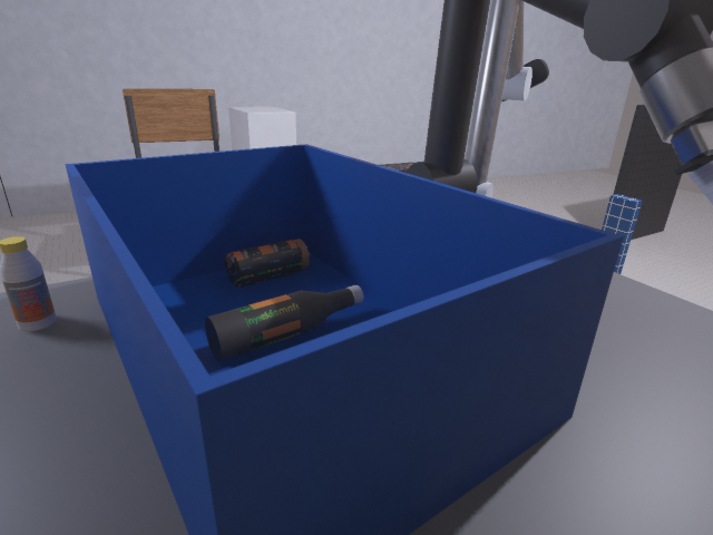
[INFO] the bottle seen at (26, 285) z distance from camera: 24.5 in
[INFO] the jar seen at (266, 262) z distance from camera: 30.3 in
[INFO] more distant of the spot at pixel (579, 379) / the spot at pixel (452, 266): The spot at pixel (452, 266)
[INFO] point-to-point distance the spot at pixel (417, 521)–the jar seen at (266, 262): 19.5 in
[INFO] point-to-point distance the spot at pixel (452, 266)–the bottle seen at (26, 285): 23.1 in
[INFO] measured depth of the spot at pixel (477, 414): 14.8 in
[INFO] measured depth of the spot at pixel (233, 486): 9.5 in
